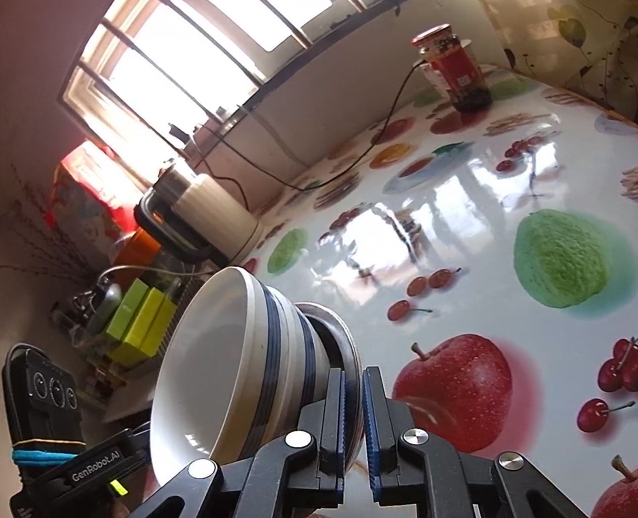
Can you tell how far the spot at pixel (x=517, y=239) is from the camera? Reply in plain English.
I'd say 19.9 cm.
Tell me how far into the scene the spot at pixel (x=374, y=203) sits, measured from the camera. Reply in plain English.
38.6 cm from the camera.
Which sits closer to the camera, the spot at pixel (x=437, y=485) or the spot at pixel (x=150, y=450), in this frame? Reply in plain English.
The spot at pixel (x=437, y=485) is the nearer one.
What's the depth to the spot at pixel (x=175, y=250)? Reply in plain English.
Its depth is about 50.9 cm.
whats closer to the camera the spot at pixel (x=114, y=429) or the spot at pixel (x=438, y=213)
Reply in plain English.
The spot at pixel (x=438, y=213) is nearer the lens.
